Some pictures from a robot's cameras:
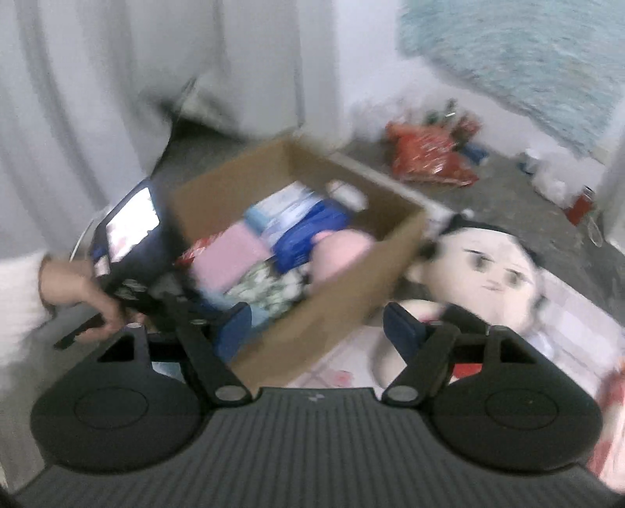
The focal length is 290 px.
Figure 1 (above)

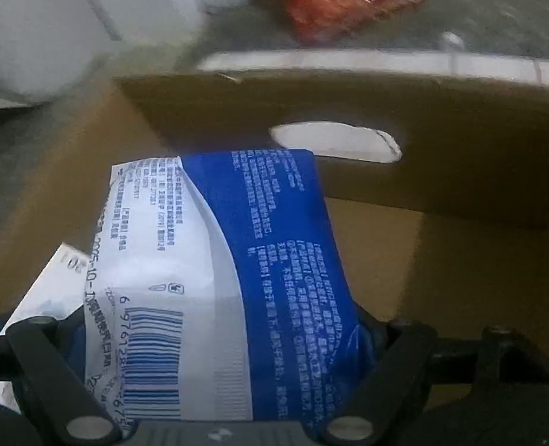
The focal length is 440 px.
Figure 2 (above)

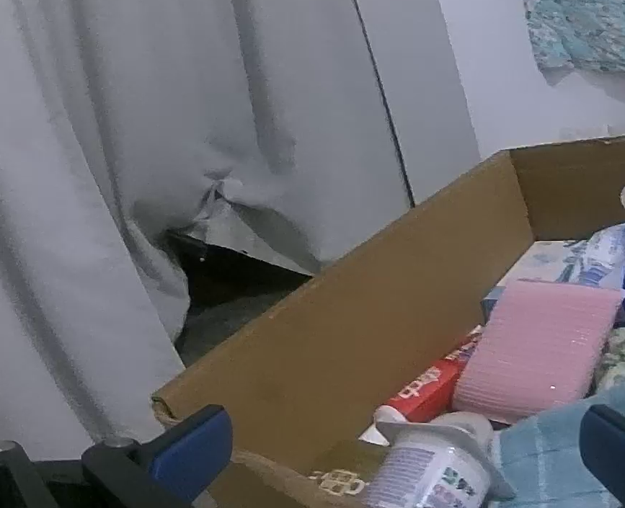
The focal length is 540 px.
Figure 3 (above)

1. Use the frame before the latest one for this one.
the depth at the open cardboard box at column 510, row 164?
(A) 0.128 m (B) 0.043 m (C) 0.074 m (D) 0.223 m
D
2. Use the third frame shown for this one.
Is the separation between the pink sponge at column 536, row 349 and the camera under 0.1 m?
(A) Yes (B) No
B
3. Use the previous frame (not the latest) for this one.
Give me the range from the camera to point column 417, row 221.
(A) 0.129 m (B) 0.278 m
B
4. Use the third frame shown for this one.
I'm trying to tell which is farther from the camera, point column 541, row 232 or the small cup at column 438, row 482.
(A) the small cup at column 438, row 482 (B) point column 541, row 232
B
